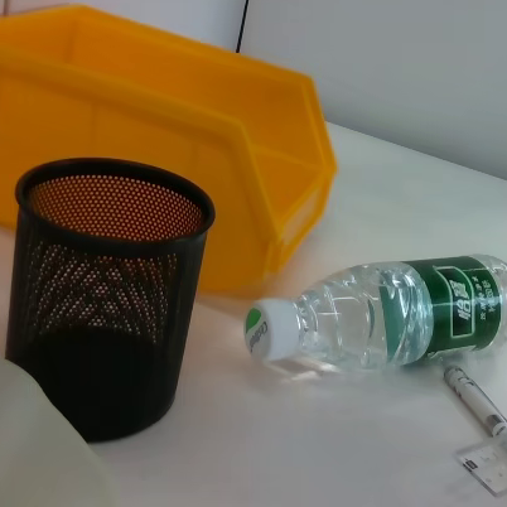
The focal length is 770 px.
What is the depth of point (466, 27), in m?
0.812
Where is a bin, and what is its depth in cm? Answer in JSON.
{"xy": [75, 81], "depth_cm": 42.9}
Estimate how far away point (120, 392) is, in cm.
33.8
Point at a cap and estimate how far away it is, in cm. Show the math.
Location: (270, 324)
Edge pixels: (272, 299), (272, 360)
Apparent size = 360 − 299 = 61 px
Real size ≈ 3.1 cm
Depth = focal length × real size ÷ apparent size = 770 × 3.1 ÷ 61 = 39.1 cm
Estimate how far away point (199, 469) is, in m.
0.346
